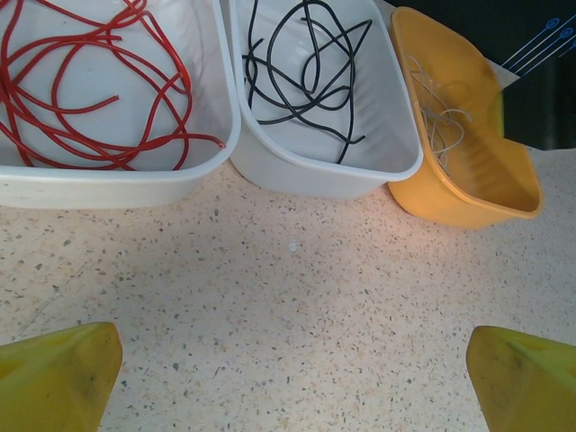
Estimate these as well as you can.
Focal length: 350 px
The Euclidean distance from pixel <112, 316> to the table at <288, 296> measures 0.115m.
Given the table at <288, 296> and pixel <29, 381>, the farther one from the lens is the table at <288, 296>.
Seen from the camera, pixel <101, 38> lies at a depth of 0.264m.
